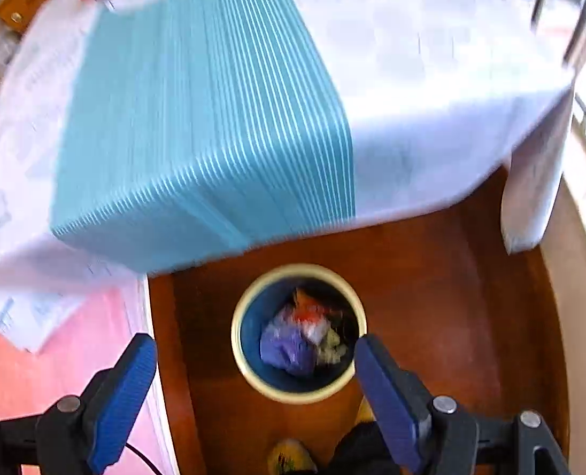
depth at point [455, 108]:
6.6 inches
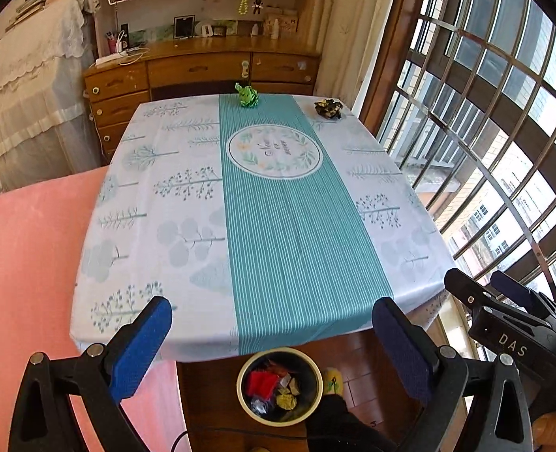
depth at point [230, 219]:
14.7 inches
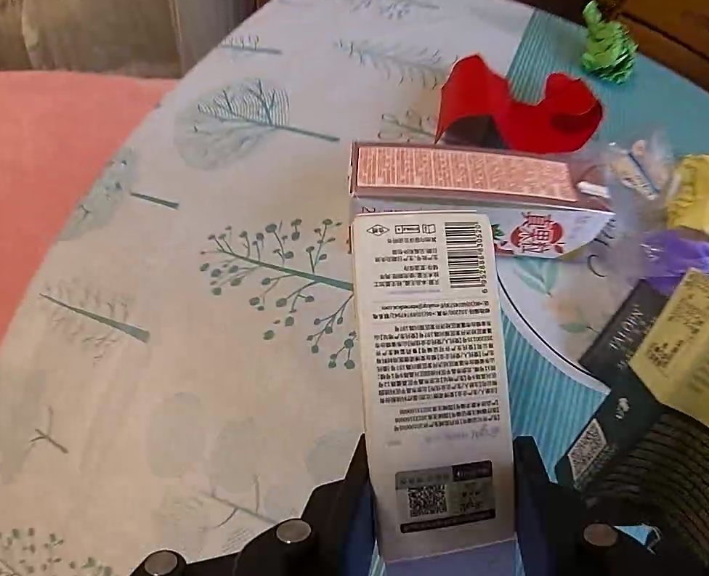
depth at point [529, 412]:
8.2 inches
